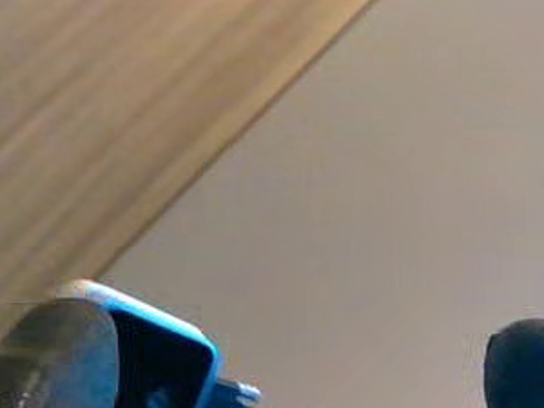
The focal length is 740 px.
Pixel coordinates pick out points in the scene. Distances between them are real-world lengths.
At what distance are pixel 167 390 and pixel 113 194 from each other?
0.707 meters

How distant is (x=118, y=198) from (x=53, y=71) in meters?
0.172

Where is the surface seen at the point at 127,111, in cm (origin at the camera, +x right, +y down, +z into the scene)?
(-17.6, -11.1, 89.8)

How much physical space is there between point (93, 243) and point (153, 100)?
0.188 metres

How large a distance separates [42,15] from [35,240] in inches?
10.67

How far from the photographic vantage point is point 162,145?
897mm

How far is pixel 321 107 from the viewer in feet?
2.909

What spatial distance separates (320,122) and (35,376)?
2.701ft

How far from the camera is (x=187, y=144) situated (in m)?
0.897

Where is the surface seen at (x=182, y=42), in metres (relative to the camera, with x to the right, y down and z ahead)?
(-0.110, -0.194, 0.906)

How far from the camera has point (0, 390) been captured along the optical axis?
6.8 cm

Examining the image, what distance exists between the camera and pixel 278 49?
0.914 meters

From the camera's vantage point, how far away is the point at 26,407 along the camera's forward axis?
68mm

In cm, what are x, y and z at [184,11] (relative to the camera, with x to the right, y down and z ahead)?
(-10.7, -23.1, 90.8)

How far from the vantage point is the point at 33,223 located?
2.884 feet

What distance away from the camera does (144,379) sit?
200 millimetres

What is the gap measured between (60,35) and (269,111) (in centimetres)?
26.9

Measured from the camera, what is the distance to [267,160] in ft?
2.855
